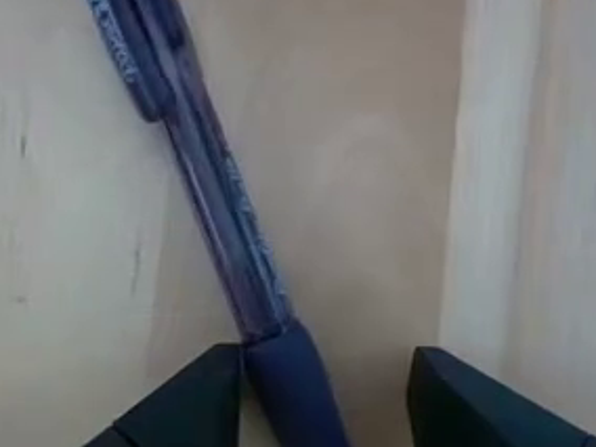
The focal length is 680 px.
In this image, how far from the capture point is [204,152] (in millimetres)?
100

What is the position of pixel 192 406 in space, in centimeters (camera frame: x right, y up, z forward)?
(-1.3, -2.2, 8.0)

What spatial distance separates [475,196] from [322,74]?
30 millimetres

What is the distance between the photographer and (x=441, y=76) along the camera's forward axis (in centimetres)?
10.6

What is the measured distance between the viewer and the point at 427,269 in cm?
10.2

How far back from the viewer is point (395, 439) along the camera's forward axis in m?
0.099

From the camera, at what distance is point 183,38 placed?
0.339 feet

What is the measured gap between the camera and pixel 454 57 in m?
0.107

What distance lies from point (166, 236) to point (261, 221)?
0.015 meters

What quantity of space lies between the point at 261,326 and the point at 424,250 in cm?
2.7

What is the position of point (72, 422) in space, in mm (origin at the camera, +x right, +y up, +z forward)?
(-34, -30, 99)

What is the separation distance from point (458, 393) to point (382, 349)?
17 mm

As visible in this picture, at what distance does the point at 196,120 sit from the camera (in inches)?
3.98

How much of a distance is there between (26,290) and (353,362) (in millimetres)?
51

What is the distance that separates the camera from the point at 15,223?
0.103 m

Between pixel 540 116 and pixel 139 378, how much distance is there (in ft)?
0.242

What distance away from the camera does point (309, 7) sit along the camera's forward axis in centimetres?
10.7

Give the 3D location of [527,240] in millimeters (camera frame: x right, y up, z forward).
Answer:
(35, -3, 105)
